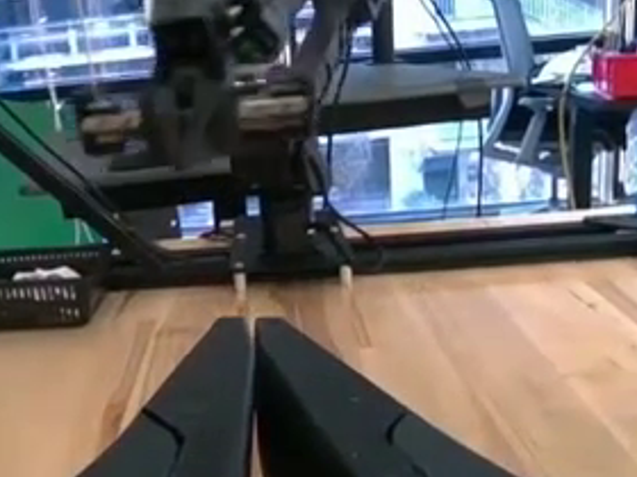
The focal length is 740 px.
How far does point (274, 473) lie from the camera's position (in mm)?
91

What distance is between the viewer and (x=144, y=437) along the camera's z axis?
0.068m

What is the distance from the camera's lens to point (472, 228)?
859mm

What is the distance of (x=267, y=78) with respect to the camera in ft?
1.881

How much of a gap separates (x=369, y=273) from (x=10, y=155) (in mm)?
387

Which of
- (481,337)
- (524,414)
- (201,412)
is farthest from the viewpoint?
(481,337)

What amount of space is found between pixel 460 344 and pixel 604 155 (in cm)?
254.5

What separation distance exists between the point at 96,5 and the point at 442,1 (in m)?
1.596

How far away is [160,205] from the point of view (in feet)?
3.475

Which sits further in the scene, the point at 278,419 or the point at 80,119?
the point at 80,119

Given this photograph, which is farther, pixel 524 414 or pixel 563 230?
pixel 563 230

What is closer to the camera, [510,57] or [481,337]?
[481,337]

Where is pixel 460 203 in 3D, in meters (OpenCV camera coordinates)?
(0.640, -0.166, 3.594)

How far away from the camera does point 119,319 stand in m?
0.688

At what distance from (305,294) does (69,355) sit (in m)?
0.237

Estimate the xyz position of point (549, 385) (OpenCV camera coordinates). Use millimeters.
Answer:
(156, 101, 548)

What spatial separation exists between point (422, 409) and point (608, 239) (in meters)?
0.377

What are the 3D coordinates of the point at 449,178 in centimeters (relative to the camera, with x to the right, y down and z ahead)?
(58.5, -28.1, 356.2)

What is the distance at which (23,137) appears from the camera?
799 millimetres

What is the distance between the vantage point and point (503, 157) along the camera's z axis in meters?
3.221

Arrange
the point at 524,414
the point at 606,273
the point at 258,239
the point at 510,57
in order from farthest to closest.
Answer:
the point at 510,57, the point at 258,239, the point at 606,273, the point at 524,414

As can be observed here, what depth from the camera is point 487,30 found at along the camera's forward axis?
11.742ft

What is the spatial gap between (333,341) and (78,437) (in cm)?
22.7
